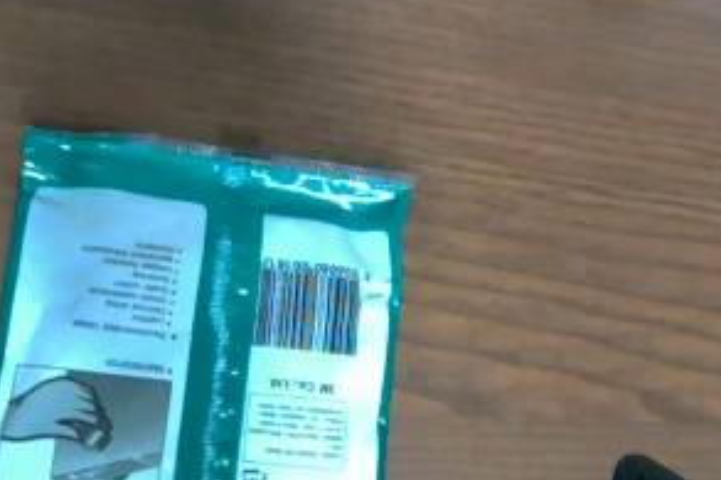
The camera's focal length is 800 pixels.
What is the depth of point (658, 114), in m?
0.342
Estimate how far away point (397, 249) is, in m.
0.289
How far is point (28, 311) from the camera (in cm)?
26.0
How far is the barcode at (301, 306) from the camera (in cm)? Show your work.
Real size: about 3.4 cm
Endpoints: (260, 302), (358, 312)
Apparent size = sqrt((358 - 260)^2 + (312 - 302)^2) = 99 px
Distance from the camera = focal length * real size / apparent size = 800 * 3.4 / 99 = 27.5 cm
